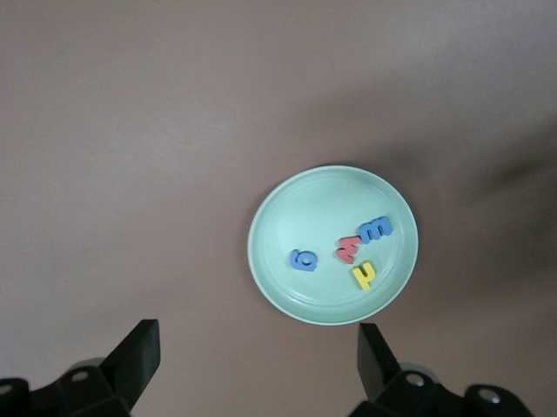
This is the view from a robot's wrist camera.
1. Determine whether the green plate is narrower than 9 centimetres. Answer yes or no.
No.
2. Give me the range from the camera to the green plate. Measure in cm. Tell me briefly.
40.6 centimetres from the camera.
